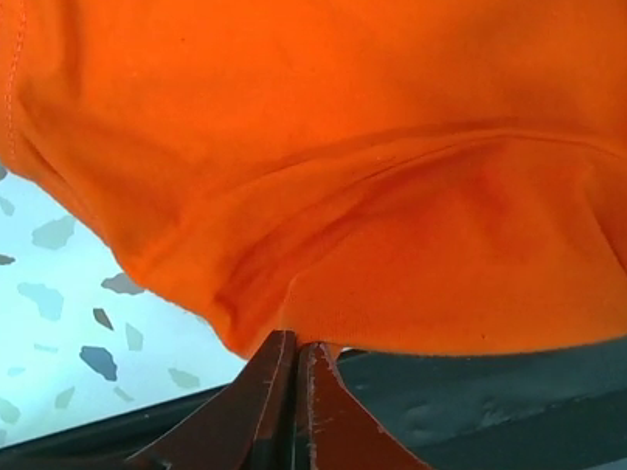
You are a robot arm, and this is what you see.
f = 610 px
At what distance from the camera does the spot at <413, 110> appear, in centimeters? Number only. 23
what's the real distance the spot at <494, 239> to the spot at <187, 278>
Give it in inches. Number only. 5
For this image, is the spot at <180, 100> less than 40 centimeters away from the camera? Yes
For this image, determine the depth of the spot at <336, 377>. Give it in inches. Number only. 4
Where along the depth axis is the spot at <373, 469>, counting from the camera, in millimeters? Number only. 73
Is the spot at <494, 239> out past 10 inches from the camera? No
